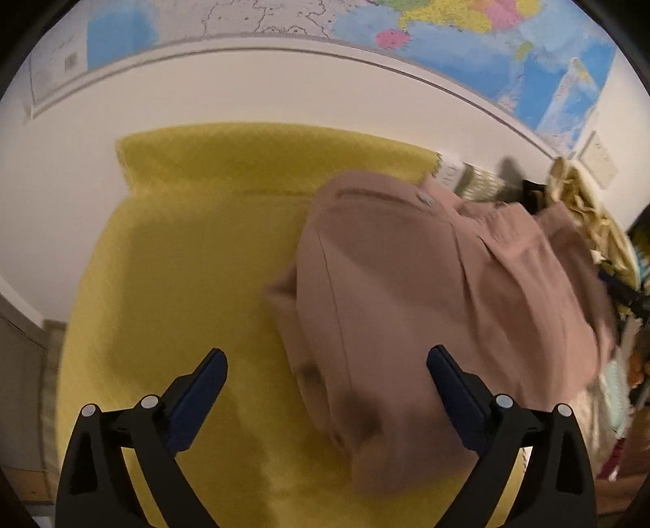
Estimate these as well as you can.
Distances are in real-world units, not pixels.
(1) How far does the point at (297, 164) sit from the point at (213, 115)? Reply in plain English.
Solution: Estimated: 0.12 meters.
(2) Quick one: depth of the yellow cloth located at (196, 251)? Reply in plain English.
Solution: It's roughly 0.20 meters from the lens.
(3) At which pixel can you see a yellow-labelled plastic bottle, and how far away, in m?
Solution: I can't spot any yellow-labelled plastic bottle.
